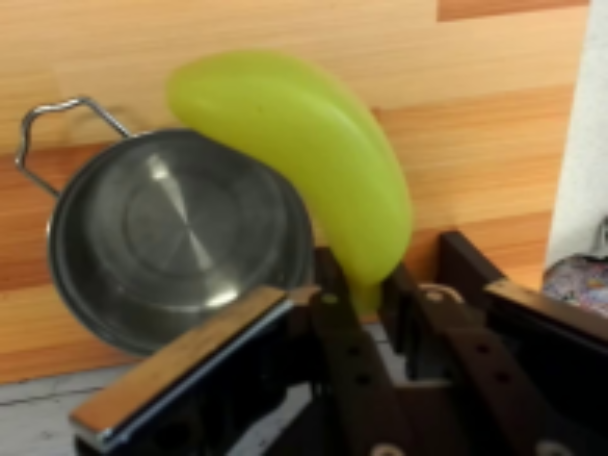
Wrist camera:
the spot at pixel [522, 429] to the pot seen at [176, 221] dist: 155 mm.
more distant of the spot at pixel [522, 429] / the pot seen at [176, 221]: The pot seen at [176, 221].
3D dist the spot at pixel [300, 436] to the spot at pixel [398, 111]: 153 mm.
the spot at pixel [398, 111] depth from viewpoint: 204 mm.
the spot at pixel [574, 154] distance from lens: 891 mm.
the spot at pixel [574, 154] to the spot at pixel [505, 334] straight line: 910 mm.
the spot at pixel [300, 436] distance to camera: 86 mm.
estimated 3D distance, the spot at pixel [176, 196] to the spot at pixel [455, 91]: 128 mm.
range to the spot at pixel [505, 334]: 119 mm.
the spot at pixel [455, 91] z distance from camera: 204 mm.
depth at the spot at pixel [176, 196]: 194 mm.
